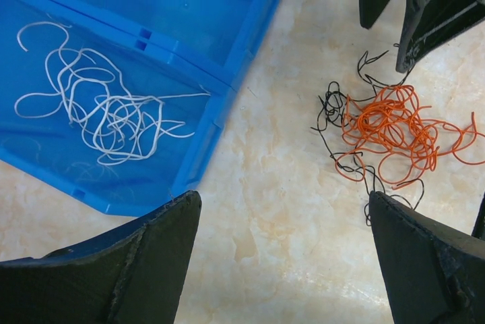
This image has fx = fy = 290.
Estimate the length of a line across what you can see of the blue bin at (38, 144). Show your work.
Actual size ≈ 15.0 cm
Opposite edges: (57, 188), (124, 32)
Size in the image = √((124 - 57)² + (188 - 32)²) = 170 px
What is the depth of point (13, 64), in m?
0.305
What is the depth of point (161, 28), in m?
0.361
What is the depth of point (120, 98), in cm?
35.8
